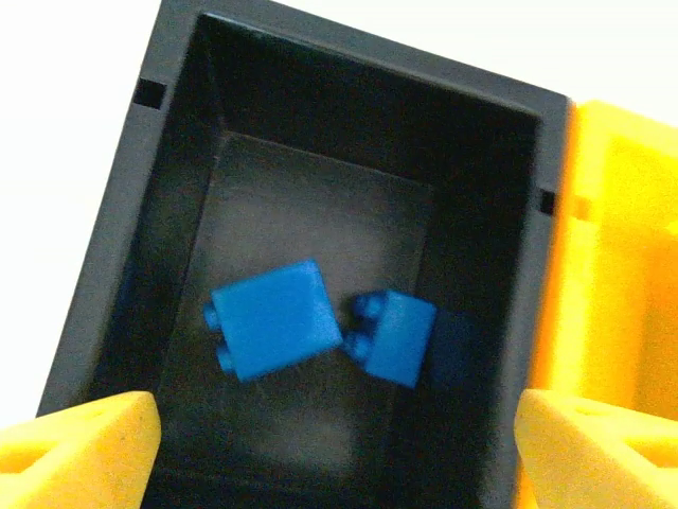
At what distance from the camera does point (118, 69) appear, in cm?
17.6 cm
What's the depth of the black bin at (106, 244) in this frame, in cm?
9.6 cm
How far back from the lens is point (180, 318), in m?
0.169 m
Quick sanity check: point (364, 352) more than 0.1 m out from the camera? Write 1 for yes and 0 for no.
1
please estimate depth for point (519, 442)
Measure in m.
0.093 m
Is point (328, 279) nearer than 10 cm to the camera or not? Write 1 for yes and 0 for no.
0
